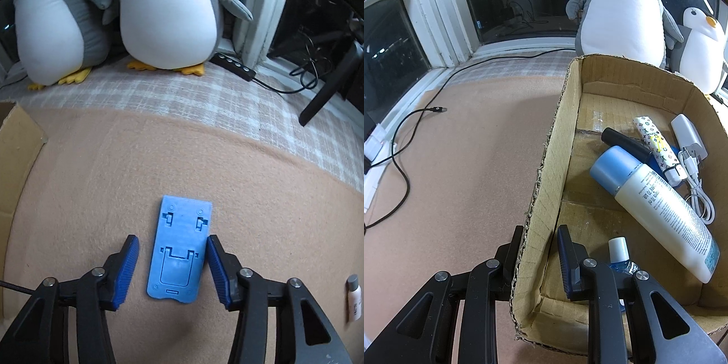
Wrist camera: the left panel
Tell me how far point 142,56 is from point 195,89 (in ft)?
0.256

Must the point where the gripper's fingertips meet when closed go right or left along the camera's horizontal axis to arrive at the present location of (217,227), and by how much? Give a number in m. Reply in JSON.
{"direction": "right", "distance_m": 0.034}

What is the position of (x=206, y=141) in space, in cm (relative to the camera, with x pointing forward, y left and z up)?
(15.4, -2.2, 3.6)

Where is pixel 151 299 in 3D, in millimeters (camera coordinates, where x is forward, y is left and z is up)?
(105, 22, -87)

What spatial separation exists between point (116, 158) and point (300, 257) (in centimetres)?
18.9

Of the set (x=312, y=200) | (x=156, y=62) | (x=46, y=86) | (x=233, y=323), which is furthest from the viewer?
(x=46, y=86)

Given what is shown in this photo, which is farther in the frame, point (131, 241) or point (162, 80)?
point (162, 80)

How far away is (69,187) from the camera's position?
0.133 metres

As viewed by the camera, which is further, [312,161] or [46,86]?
[46,86]

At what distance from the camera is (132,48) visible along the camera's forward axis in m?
0.158

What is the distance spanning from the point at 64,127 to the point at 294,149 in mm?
258

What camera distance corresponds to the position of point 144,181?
0.452ft

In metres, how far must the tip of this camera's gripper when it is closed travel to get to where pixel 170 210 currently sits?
0.025

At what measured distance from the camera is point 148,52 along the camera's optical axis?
0.157 metres

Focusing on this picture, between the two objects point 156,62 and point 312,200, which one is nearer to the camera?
point 312,200

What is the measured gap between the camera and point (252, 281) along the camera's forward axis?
0.215ft

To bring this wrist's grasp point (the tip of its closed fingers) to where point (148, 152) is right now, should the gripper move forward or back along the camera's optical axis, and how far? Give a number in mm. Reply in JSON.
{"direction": "forward", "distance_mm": 21}

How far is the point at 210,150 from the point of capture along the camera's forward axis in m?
0.151

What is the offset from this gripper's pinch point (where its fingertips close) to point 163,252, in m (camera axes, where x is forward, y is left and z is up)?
(-0.013, 0.006, -0.003)

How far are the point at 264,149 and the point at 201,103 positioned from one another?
0.082m

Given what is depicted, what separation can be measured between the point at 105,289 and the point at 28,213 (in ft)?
0.443

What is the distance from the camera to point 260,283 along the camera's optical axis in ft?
0.211

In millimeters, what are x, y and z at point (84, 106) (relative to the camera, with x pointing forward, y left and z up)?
(172, 117, 95)

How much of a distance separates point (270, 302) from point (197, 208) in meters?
0.082

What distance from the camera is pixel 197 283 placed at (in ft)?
0.350

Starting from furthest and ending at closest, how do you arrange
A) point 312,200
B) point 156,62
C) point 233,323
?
point 156,62
point 312,200
point 233,323

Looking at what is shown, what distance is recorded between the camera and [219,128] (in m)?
0.162
